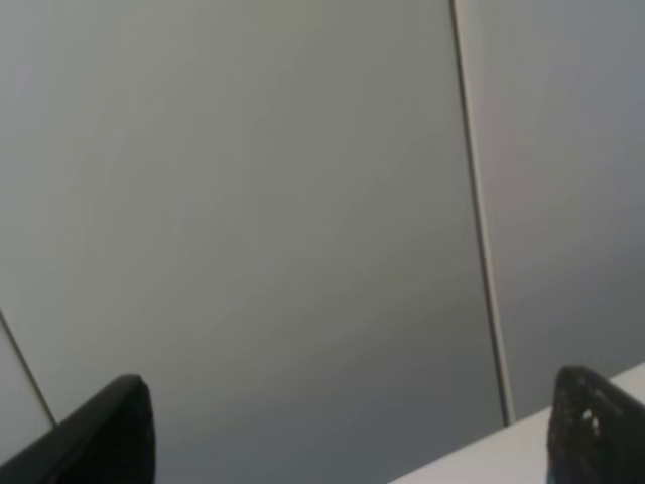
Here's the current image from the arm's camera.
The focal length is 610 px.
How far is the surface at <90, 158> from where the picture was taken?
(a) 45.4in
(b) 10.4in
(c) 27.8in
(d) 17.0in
(d)
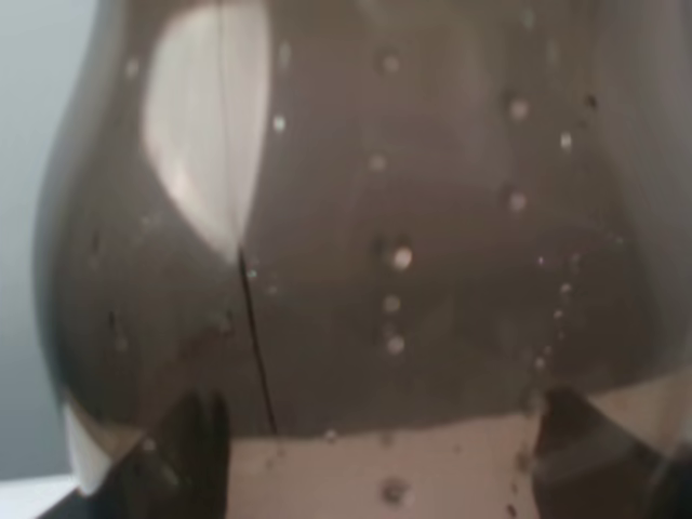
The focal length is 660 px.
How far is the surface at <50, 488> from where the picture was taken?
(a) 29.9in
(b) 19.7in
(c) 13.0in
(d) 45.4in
(c)
